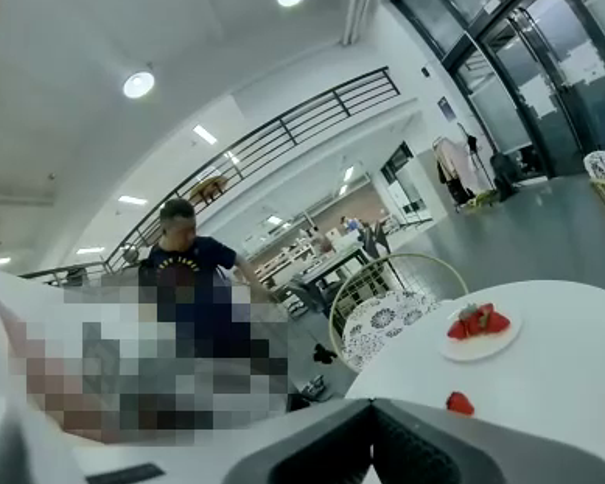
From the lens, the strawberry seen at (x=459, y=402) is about 0.18 metres away.
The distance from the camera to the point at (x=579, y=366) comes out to 0.11 metres.
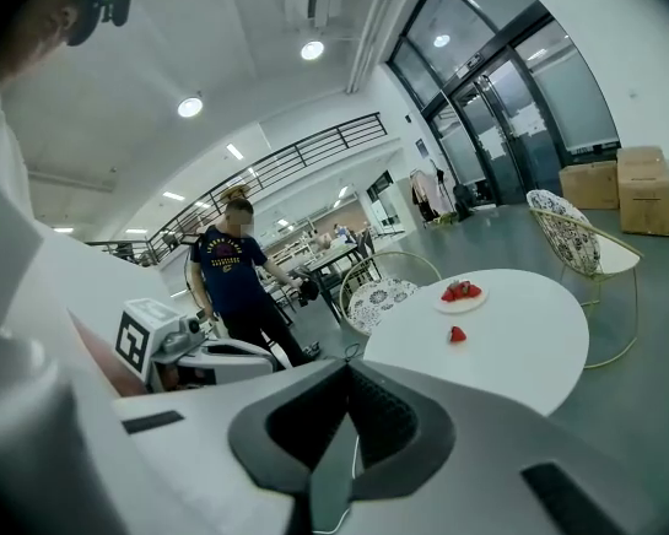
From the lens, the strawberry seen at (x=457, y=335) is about 0.31 metres away.
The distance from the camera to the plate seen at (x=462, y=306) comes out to 0.38 metres.
